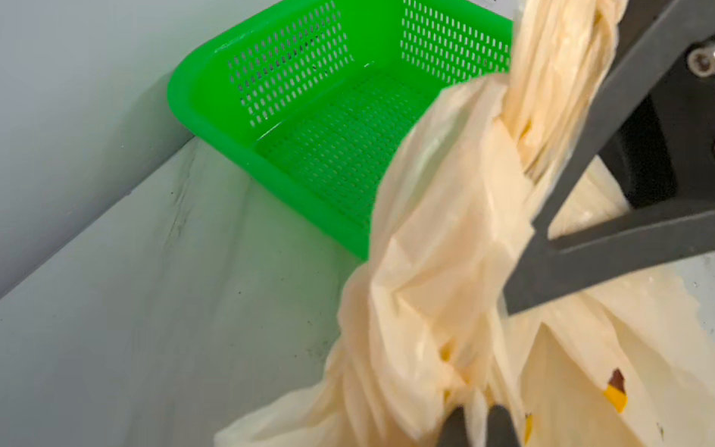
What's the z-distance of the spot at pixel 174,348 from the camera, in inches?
17.0 inches or so.

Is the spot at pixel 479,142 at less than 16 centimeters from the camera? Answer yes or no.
yes

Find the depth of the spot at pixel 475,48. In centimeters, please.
Approximately 49.2 centimeters.

